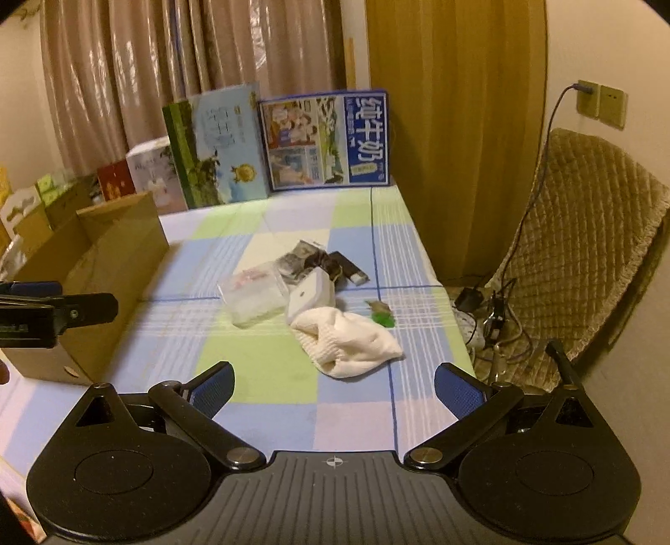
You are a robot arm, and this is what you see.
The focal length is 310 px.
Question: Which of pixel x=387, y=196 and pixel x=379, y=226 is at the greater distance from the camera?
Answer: Pixel x=387, y=196.

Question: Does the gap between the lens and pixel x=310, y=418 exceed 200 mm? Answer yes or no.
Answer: Yes.

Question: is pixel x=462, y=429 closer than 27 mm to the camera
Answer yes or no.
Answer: No.

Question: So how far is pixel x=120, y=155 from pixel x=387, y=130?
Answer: 1596 mm.

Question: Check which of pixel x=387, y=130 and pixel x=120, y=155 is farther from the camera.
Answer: Pixel x=120, y=155.

